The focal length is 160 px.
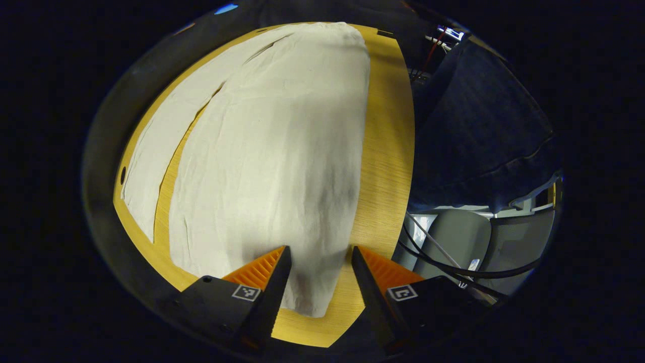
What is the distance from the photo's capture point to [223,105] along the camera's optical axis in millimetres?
180

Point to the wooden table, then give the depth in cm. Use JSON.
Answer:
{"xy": [388, 151], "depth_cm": 16.3}

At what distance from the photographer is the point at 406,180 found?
0.510 feet

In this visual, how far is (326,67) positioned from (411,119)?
0.535ft

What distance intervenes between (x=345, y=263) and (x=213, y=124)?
0.252 m

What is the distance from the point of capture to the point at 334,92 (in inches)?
7.10

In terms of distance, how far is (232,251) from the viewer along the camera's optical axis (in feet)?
0.442

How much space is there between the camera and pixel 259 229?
0.466 feet

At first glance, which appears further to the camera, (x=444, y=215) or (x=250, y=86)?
(x=444, y=215)

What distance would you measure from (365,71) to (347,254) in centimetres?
29.4

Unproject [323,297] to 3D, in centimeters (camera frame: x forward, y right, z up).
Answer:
(12.7, 0.1, -13.3)

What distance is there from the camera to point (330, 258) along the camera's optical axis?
137 mm

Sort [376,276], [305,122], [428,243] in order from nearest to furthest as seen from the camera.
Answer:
1. [376,276]
2. [305,122]
3. [428,243]

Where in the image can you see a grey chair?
(463, 242)

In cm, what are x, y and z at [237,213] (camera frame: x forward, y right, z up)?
(14.5, -8.7, -3.4)

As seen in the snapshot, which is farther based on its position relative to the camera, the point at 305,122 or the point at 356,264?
the point at 305,122

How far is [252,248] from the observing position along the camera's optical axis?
13.7 centimetres

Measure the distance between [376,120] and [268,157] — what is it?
0.439ft

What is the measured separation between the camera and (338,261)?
0.450 ft
